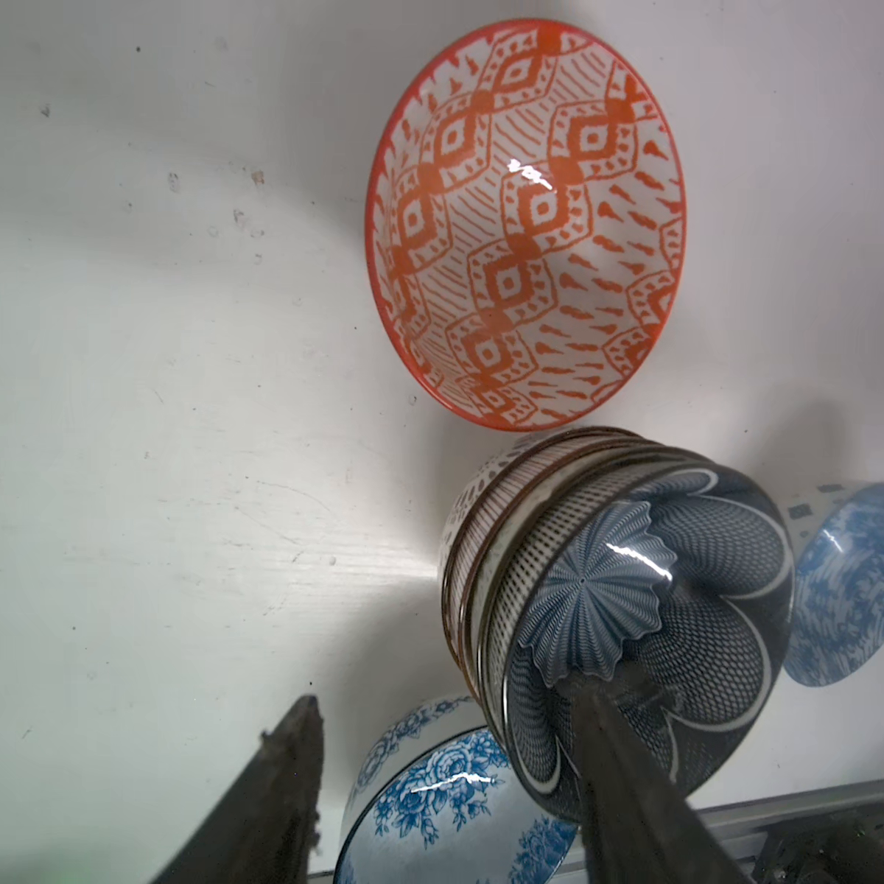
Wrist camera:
Q1. Is the gripper pointing at the dark navy petal bowl at (661, 613) tightly enough, meaning within 0.05 m? Reply YES or NO.
A1. NO

Q2. Left of the end effector or right of it, where's the orange geometric bowl at (523, 229)? Answer in a sentence.
A2. To center on the orange geometric bowl at (523, 229), the arm must translate right.

Q3. how far do I still have to push forward to be even with the dark navy petal bowl at (661, 613)
Answer in a sentence.
A3. The approach-axis offset between the TCP and the dark navy petal bowl at (661, 613) is 0.087 m.

Q4. how far forward along the gripper's axis is the orange geometric bowl at (523, 229) relative to the finger tips
Answer in a sentence.
A4. Projected onto the approach axis, the distance from the fingertips to the orange geometric bowl at (523, 229) comes to 0.159 m.

